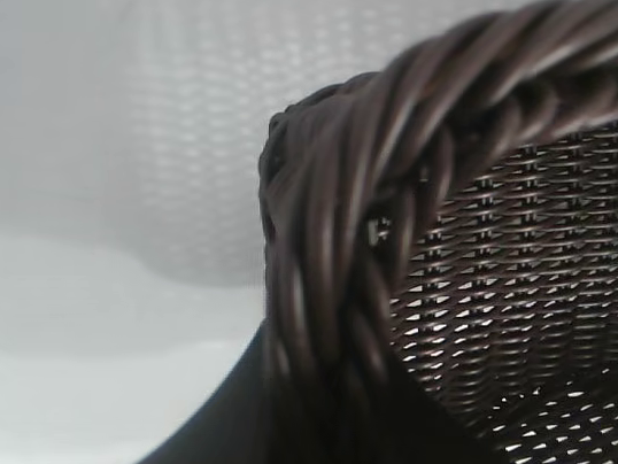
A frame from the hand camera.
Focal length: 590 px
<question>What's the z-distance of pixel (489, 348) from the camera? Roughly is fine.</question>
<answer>23 centimeters</answer>
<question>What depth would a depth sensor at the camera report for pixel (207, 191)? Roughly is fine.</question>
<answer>26 centimeters</answer>
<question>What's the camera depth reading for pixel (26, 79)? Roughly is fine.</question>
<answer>23 centimeters</answer>
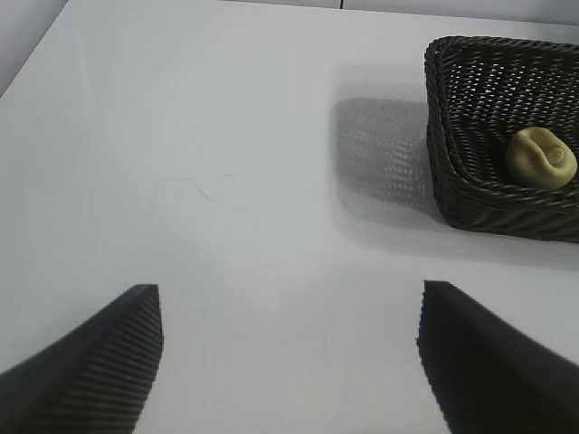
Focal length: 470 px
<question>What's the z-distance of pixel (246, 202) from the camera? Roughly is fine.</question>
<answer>44 centimeters</answer>
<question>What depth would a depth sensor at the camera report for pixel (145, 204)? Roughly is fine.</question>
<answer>43 centimeters</answer>
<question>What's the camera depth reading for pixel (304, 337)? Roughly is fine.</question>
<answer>36 centimeters</answer>
